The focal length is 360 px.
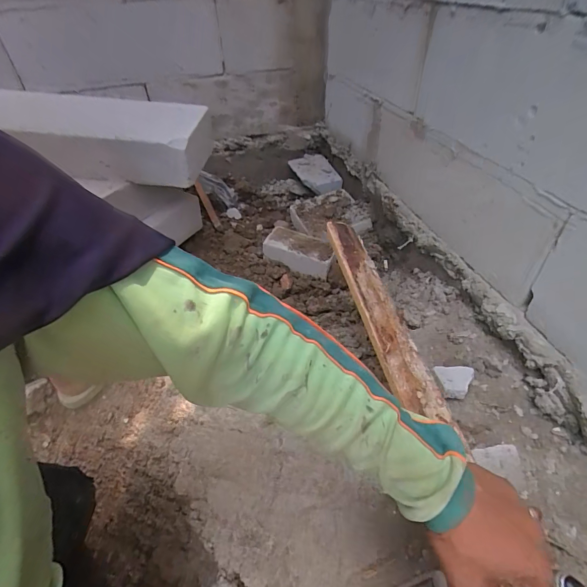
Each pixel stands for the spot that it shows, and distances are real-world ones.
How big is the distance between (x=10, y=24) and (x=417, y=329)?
1.32 metres

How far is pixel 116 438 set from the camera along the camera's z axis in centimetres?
62.1

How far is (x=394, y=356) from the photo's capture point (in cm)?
48.2

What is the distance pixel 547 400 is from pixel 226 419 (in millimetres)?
494

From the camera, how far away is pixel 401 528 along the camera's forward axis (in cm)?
47.3

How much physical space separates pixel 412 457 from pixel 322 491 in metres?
0.22

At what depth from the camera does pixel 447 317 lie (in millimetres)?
719

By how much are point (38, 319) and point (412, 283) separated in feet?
2.54

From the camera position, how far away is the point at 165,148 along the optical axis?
2.331 ft

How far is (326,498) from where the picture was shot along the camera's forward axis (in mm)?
483

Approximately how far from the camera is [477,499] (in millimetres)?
327

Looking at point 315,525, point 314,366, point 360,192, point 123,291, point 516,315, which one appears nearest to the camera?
point 123,291

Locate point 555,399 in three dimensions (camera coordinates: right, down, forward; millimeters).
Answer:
(395, 159, 543)

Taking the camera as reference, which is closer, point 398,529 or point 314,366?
point 314,366

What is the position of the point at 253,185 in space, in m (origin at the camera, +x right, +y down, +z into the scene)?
(-0.151, -0.407, 1.361)

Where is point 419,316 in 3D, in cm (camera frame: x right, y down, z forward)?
(26.2, 4.7, 74.5)

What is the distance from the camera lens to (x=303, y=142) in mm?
1347

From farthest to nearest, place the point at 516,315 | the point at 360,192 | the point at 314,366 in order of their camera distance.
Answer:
the point at 360,192, the point at 516,315, the point at 314,366

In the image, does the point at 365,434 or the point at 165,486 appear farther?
the point at 165,486

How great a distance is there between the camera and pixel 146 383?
666 millimetres

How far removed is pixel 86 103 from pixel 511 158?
112.8 cm

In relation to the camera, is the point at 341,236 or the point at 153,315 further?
the point at 341,236

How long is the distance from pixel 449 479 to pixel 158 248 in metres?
0.30
